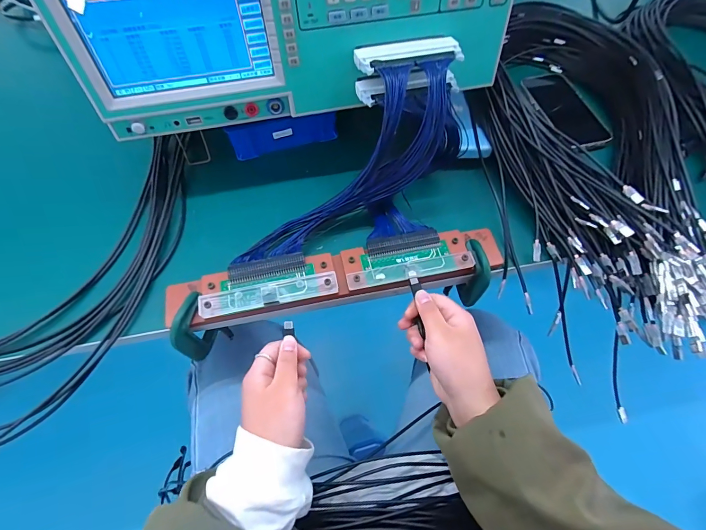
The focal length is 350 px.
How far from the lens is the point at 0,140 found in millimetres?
559

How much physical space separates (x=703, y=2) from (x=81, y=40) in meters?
0.868

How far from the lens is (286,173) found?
503mm

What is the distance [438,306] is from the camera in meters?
0.357

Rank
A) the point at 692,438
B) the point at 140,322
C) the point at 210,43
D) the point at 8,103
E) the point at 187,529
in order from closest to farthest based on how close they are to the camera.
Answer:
1. the point at 187,529
2. the point at 210,43
3. the point at 140,322
4. the point at 8,103
5. the point at 692,438

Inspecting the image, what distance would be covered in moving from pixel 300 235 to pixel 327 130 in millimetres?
171

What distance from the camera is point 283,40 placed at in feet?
1.070

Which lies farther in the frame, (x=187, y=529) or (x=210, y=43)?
(x=210, y=43)

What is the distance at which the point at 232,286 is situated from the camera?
365 mm

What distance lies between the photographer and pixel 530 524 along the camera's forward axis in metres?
0.259

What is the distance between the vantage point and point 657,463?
127.1 cm

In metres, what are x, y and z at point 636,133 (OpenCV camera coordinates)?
(0.367, -0.170, 0.454)

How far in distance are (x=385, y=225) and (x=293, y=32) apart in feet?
0.686

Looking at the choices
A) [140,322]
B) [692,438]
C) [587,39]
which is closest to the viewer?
[140,322]

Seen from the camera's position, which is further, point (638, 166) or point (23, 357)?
point (638, 166)

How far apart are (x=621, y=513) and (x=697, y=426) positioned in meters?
1.390

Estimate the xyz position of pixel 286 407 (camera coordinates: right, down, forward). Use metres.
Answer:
(-0.056, 0.119, 0.294)

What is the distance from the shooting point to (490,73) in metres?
0.396

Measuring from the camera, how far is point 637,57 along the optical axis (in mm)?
477

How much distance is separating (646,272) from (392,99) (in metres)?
0.327

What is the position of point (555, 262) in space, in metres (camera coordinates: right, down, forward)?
(0.233, -0.003, 0.404)

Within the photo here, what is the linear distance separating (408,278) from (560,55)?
446 millimetres

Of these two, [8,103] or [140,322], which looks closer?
[140,322]
